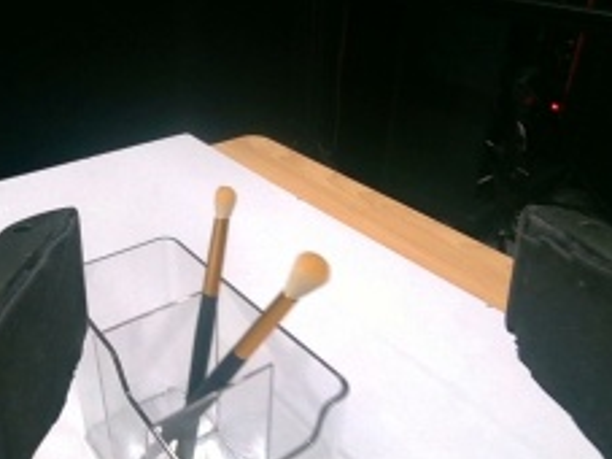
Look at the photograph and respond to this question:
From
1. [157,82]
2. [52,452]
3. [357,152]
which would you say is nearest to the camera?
[52,452]

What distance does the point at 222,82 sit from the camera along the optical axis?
1357 millimetres

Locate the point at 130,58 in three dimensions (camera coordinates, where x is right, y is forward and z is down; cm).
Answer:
(-36.4, 117.2, -35.6)

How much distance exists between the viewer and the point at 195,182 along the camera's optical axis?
56.7cm

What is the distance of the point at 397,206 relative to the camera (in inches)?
23.23

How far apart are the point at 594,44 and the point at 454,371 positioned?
1855 mm

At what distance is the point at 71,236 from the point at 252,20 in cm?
135.8

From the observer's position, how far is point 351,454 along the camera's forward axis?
0.310 m

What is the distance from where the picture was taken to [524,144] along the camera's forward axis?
1874mm

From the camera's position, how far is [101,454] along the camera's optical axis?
28.3 centimetres

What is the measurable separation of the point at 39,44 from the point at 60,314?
3.670ft

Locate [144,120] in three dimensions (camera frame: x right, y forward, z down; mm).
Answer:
(-357, 1253, -240)

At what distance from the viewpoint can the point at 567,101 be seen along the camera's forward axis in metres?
1.995

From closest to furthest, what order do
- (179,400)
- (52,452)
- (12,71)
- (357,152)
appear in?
(179,400) → (52,452) → (12,71) → (357,152)

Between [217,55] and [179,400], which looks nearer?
[179,400]

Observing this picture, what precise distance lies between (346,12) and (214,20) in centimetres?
41.1

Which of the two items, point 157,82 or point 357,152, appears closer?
point 157,82

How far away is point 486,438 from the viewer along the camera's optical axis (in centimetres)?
32.9

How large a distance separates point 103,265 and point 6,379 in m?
0.212

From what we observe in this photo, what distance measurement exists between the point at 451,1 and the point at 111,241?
3.171 feet

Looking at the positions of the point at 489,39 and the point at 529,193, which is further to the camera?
the point at 529,193

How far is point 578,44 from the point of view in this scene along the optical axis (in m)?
1.918

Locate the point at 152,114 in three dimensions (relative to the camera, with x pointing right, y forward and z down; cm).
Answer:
(-34.1, 126.3, -25.4)
